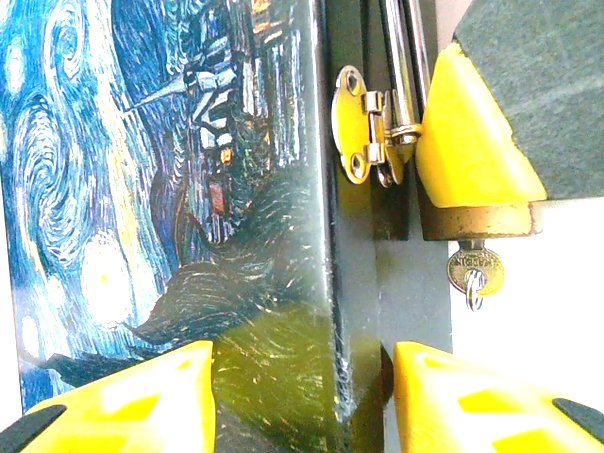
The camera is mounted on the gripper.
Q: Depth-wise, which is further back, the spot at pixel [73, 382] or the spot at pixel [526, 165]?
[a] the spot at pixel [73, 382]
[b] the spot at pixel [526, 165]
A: [a]
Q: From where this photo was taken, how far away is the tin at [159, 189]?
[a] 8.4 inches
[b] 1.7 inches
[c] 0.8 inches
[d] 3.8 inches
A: [d]
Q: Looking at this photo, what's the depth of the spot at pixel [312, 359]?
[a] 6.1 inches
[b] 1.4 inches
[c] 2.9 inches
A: [c]
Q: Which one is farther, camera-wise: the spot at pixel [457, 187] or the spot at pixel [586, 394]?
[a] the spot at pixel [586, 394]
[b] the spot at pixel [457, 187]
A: [a]
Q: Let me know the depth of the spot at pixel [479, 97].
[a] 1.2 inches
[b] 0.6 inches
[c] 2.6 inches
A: [c]
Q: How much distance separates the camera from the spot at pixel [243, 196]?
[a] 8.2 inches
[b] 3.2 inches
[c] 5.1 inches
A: [b]
